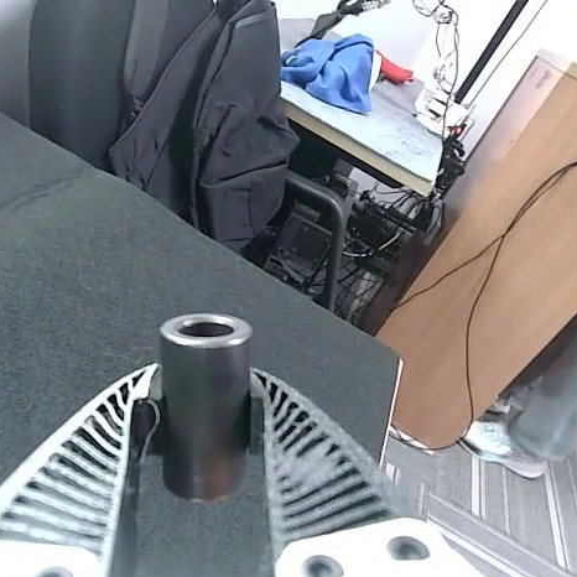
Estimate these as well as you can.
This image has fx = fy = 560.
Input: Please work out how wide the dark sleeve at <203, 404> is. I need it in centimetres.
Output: Approximately 1.9 centimetres.
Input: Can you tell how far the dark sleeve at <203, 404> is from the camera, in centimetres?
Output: The dark sleeve at <203, 404> sits about 11.6 centimetres away.
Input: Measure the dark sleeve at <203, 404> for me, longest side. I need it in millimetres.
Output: My estimate is 41 millimetres.
